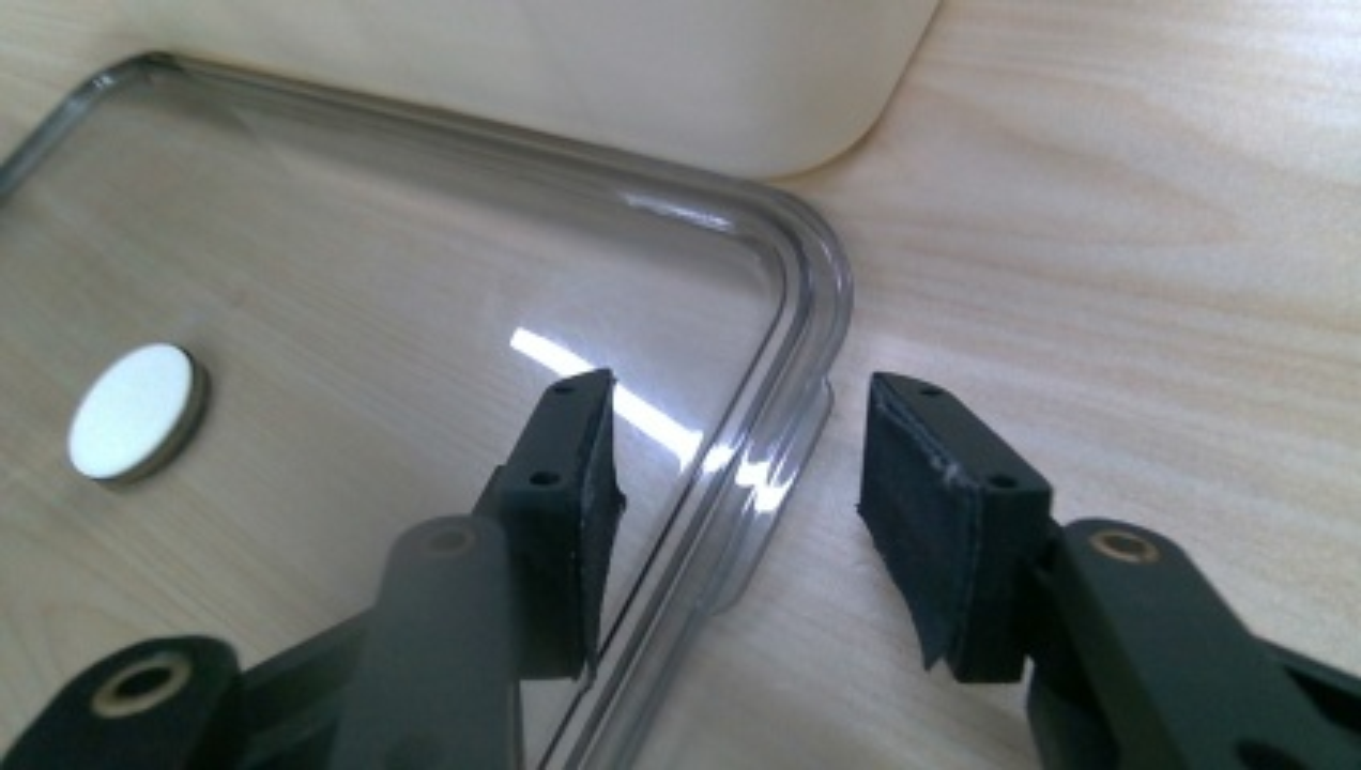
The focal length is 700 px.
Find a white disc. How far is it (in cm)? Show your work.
Pixel: (139, 415)
Opposite edges: (80, 470), (194, 357)
Apparent span = sqrt((194 - 80)**2 + (470 - 357)**2) = 161 px
Real span ~ 3.6 cm
Depth = focal length * real span / apparent span = 700 * 3.6 / 161 = 15.7 cm
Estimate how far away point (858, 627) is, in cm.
10.8
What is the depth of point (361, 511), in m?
0.143
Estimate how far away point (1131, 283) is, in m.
0.120
